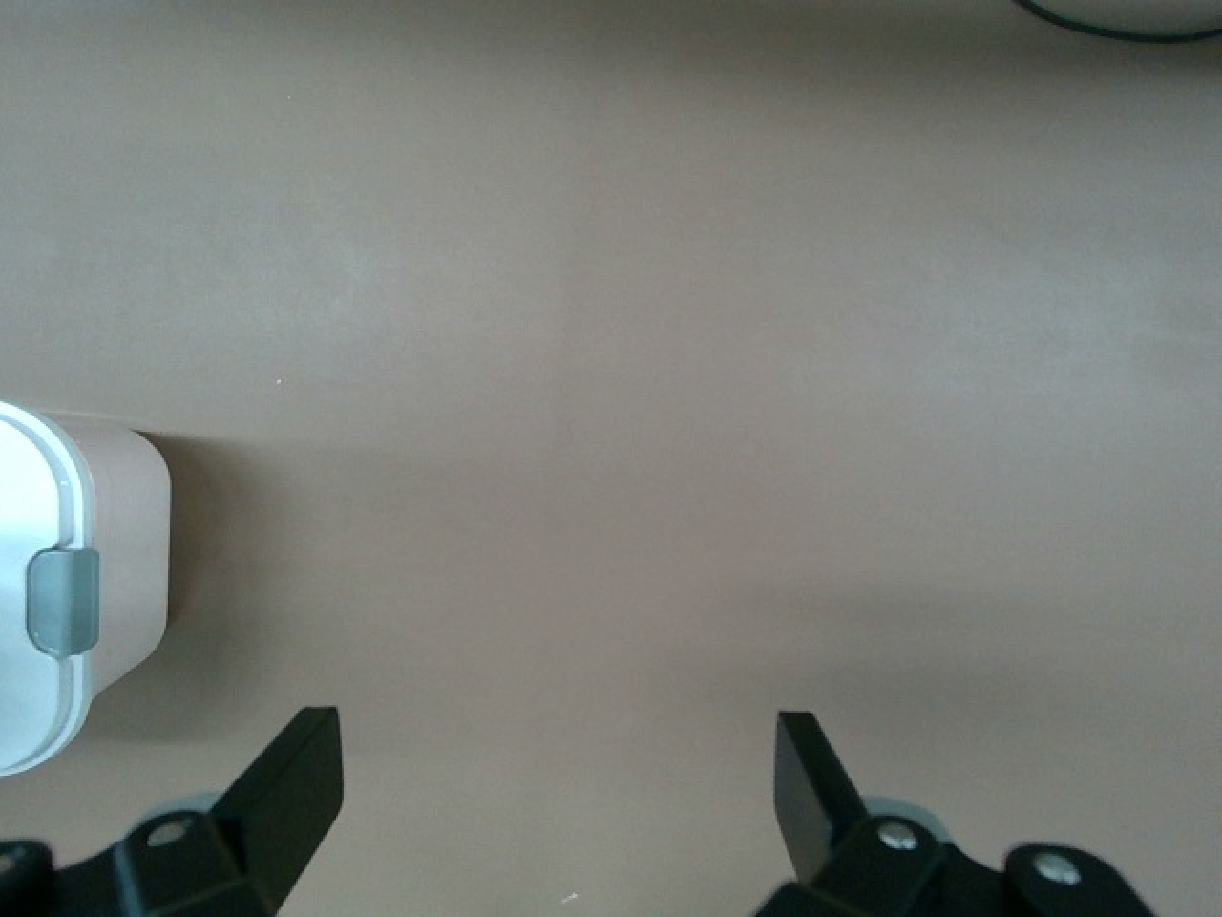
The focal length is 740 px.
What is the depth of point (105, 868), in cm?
10.3
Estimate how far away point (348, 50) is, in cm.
57.0
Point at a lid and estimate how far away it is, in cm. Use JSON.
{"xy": [48, 558], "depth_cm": 44.3}
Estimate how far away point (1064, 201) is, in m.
0.586
